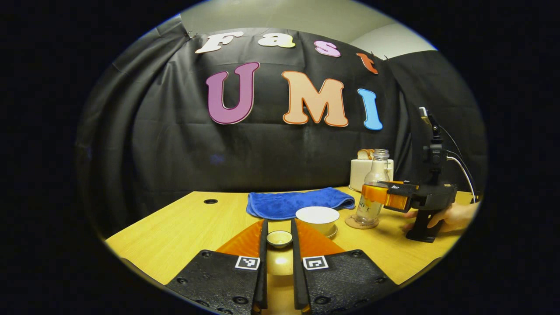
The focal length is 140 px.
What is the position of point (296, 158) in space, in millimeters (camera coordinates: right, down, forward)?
(75, -11, 603)

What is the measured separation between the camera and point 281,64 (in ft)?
1.796

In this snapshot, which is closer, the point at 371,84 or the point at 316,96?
the point at 316,96

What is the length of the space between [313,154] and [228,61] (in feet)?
2.291

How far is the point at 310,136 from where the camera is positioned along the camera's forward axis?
1.952ft

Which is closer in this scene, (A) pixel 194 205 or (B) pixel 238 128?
(A) pixel 194 205

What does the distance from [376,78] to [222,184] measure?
1227mm

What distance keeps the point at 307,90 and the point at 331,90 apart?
13.9cm

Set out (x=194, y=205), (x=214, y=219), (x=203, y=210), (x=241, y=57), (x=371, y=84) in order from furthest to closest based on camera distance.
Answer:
(x=371, y=84) > (x=241, y=57) > (x=194, y=205) > (x=203, y=210) > (x=214, y=219)

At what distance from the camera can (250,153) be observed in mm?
578

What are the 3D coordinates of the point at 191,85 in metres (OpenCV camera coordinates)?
(-0.438, -0.427, 0.505)

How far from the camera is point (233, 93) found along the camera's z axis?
519mm

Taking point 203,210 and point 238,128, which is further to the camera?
point 238,128

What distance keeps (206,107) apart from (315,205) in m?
0.627

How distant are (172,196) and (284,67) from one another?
0.890 metres

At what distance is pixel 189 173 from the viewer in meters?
0.542

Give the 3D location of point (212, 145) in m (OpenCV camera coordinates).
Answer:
(-0.290, -0.074, 0.557)

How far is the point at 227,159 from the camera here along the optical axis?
0.572 meters

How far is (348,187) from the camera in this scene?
647 mm

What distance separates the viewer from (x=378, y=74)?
2.132 ft

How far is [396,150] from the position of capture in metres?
0.662

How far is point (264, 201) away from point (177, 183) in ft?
1.450

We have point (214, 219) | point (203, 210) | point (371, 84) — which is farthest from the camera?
point (371, 84)
